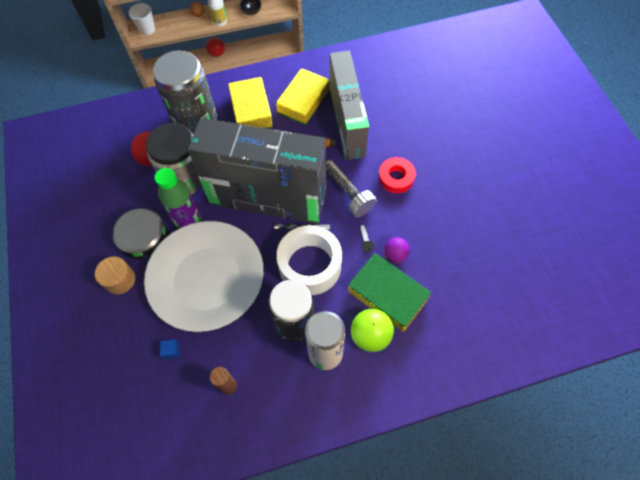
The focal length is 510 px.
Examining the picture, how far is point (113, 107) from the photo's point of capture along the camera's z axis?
1.020 meters

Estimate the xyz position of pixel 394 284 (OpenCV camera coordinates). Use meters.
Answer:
(0.119, 0.071, 0.814)

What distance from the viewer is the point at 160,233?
858 mm

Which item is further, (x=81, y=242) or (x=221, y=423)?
(x=81, y=242)

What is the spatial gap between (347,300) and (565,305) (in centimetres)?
35.3

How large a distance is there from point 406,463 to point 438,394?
89.6 cm

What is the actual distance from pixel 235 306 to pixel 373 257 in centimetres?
23.7

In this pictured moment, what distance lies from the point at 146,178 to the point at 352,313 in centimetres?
45.7

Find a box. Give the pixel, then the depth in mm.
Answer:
[261,169], 774 mm

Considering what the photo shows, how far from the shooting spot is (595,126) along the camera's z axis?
3.222ft

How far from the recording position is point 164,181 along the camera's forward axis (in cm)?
77.2

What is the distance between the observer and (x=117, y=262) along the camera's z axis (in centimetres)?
82.9

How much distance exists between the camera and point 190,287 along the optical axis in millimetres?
845

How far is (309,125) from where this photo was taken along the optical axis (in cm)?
99.3

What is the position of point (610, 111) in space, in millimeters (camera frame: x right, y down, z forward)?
(569, -252, 997)

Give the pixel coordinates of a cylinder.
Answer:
(115, 275)

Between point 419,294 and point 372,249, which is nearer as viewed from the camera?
point 419,294

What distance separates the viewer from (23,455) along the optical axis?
739 millimetres
